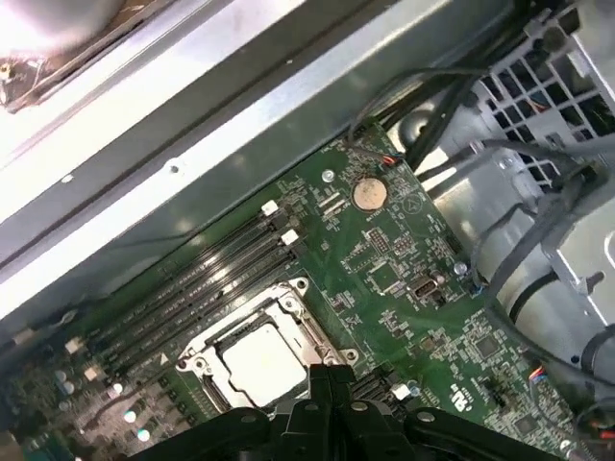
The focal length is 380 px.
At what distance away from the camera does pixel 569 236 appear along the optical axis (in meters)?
0.155

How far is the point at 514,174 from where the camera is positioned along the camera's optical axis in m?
0.248

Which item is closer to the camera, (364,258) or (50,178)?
(364,258)

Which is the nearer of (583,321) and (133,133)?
(133,133)

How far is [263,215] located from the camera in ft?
0.748

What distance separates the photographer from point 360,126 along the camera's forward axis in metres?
0.227

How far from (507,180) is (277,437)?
0.222m

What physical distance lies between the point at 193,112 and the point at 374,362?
204 millimetres

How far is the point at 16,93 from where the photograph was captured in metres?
0.255

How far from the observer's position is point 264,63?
0.287 feet

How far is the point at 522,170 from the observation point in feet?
0.805

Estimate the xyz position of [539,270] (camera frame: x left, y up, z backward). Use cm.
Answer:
(-15.4, -2.3, -24.9)

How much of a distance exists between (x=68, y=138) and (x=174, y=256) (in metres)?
0.118

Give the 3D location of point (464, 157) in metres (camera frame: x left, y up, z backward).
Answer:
(-0.105, 0.052, -0.250)

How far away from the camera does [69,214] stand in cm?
9.1

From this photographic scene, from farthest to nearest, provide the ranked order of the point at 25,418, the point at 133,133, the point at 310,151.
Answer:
the point at 25,418, the point at 310,151, the point at 133,133

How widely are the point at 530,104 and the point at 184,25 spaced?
0.735ft
